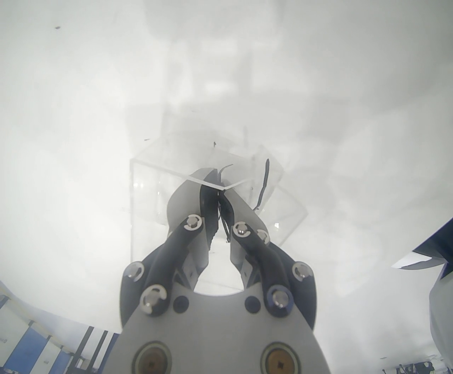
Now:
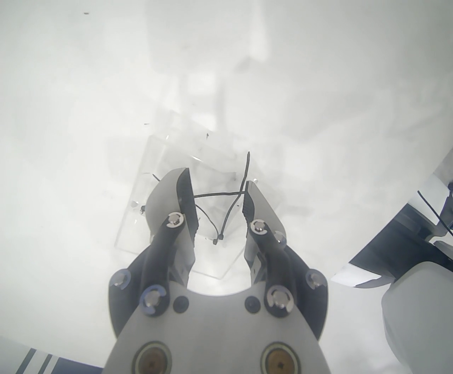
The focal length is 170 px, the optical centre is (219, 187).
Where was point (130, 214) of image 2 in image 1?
[151, 226]
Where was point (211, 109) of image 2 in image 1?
[217, 114]
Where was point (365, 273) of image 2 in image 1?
[414, 256]
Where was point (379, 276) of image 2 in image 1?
[430, 258]
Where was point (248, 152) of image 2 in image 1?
[267, 159]
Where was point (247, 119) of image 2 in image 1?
[263, 120]
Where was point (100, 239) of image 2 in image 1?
[129, 247]
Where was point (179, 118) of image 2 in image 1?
[182, 129]
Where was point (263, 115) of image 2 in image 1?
[284, 112]
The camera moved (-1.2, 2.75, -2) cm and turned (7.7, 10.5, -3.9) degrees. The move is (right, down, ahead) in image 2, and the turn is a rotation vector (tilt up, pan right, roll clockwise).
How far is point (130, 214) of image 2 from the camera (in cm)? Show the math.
Match in image 1: (151, 226)
Lens distortion: small
Without the rotation = (151, 226) rotated by (-7.7, -10.5, 3.9) degrees = (104, 250)
Shift in y = 250 - 214 = 36 px
Pixels from centre = 250 - 187 = 63 px
Depth = (focal length · move down - pixels from centre · move ahead) / shift = (170 · 2.75 - 63 · (-2)) / 36 = (467.5 - (-126)) / 36 = 593.5 / 36 = 16.5 cm
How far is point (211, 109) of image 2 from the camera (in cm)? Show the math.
Match in image 1: (217, 114)
Lens distortion: small
Without the rotation = (217, 114) rotated by (-7.7, -10.5, 3.9) degrees = (190, 138)
Shift in y = 138 - 109 = 29 px
Pixels from centre = 138 - 187 = -49 px
Depth = (focal length · move down - pixels from centre · move ahead) / shift = (170 · 2.75 - (-49) · (-2)) / 29 = (467.5 - 98) / 29 = 369.5 / 29 = 12.7 cm
